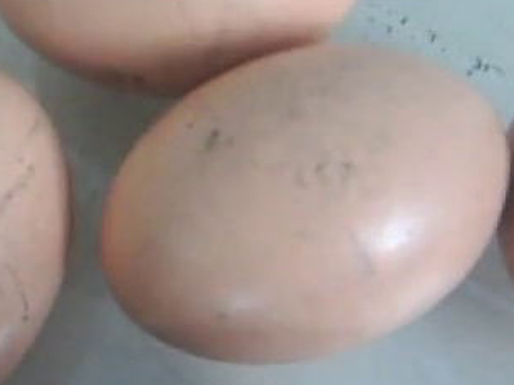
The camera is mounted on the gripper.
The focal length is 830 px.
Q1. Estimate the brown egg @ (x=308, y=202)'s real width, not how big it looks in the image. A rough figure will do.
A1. 55 millimeters

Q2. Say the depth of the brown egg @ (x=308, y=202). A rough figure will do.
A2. 99 millimeters

